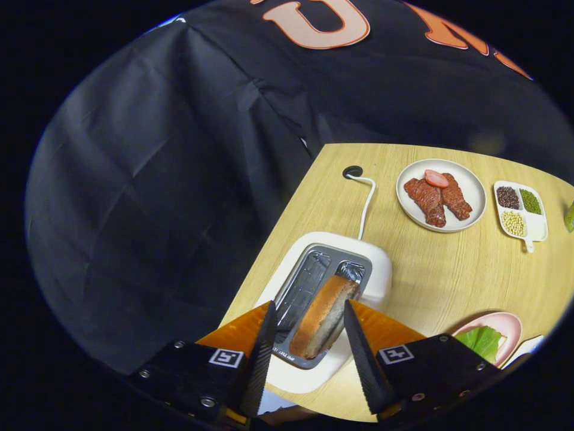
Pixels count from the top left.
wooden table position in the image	x=446, y=269
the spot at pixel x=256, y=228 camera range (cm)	105.5
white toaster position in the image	x=378, y=272
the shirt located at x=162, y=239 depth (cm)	Not found.
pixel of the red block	No red block in this image.
